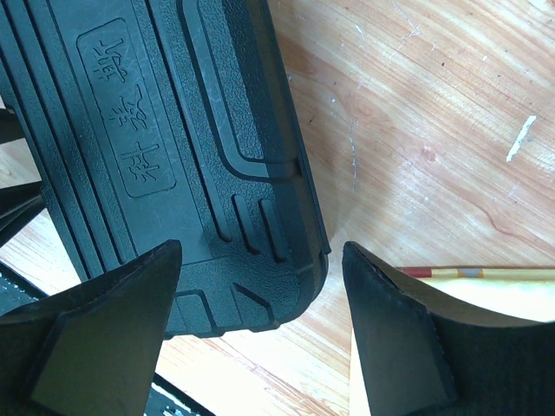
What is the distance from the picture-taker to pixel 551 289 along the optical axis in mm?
187

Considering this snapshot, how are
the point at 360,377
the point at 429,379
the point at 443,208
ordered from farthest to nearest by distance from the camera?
the point at 360,377
the point at 443,208
the point at 429,379

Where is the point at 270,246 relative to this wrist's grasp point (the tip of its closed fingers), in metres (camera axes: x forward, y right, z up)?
(0.009, 0.004, 0.000)

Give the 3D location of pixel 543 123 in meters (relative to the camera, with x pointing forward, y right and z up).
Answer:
(0.180, 0.145, 0.044)

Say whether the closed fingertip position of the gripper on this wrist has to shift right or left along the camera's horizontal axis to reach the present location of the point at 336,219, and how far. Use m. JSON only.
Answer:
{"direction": "right", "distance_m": 0.046}

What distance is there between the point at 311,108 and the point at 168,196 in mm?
100

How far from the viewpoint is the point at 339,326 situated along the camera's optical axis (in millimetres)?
235

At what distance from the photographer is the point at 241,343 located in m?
0.257

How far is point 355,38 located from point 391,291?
0.155 meters

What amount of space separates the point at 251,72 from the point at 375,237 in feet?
0.422

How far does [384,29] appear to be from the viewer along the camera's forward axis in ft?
0.610

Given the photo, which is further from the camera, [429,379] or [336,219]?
[336,219]

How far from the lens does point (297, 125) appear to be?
0.161 m

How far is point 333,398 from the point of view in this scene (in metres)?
0.250

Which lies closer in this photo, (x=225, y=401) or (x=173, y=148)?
(x=173, y=148)

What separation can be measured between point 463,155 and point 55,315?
204mm

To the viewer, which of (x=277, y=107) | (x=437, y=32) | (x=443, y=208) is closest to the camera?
(x=277, y=107)

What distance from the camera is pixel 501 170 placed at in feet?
0.623

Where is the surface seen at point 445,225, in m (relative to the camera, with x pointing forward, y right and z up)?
(0.204, 0.103, -0.012)

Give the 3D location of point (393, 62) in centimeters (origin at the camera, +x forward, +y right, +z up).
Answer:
(18.9, 6.7, 8.1)

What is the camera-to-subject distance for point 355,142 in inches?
8.02

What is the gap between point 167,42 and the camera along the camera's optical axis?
146 millimetres

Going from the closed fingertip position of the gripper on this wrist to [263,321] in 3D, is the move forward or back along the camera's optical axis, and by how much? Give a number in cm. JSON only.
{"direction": "forward", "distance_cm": 2.0}

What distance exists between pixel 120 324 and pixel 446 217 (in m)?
0.185

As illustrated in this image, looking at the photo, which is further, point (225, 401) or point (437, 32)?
point (225, 401)

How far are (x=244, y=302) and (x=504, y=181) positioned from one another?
161 mm

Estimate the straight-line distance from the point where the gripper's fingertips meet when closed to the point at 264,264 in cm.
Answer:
1.4
